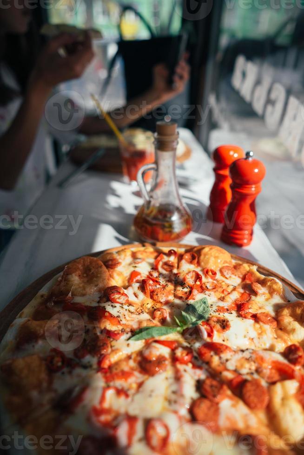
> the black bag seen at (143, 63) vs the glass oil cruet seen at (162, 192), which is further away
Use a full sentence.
Of the pair the black bag seen at (143, 63) and the glass oil cruet seen at (162, 192), the one farther out is the black bag.
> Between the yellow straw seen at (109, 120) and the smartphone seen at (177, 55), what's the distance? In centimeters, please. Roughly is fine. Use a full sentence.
Between the yellow straw seen at (109, 120) and the smartphone seen at (177, 55), the distance is 36 centimeters.
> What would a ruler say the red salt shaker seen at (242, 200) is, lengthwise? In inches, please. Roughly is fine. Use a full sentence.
The longest visible dimension of the red salt shaker seen at (242, 200) is 5 inches.
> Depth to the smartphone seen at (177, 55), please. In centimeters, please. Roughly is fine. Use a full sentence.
Looking through the camera, the smartphone seen at (177, 55) is about 100 centimeters away.
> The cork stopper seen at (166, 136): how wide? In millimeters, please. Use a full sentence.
Side to side, the width of the cork stopper seen at (166, 136) is about 32 millimeters.
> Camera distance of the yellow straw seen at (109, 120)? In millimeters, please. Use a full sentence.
Looking through the camera, the yellow straw seen at (109, 120) is about 745 millimeters away.
